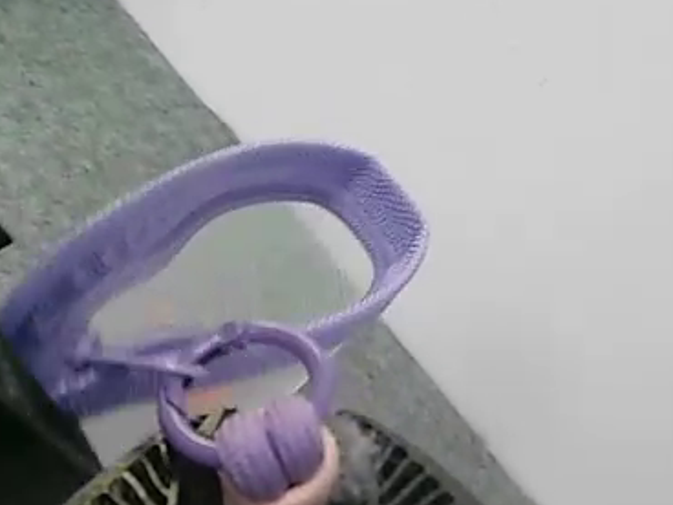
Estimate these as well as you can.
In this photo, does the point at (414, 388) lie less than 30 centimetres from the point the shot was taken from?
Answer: nope
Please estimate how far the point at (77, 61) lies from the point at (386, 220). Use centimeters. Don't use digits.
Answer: forty-four centimetres
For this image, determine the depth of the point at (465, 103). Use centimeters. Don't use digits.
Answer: fifty centimetres
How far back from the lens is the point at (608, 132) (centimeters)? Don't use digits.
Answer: forty-six centimetres
